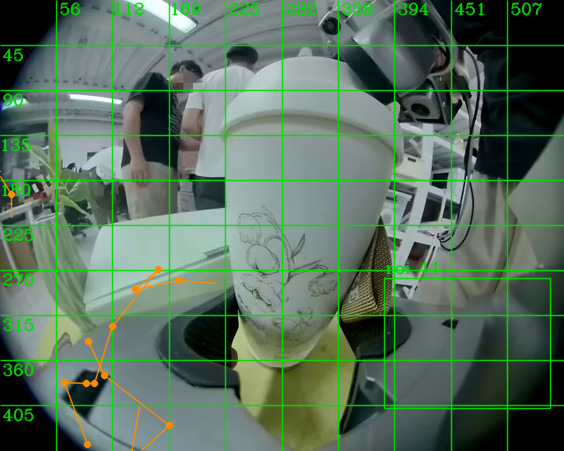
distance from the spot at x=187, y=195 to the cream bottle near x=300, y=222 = 222 cm
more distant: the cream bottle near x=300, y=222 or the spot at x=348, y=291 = The spot at x=348, y=291
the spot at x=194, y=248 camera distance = 16 cm
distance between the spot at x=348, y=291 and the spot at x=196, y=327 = 11 cm
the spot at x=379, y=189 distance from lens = 6 cm
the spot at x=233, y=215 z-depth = 7 cm
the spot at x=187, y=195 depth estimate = 168 cm
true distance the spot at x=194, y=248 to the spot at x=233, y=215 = 14 cm
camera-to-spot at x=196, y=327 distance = 6 cm
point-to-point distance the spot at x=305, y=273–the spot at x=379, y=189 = 6 cm
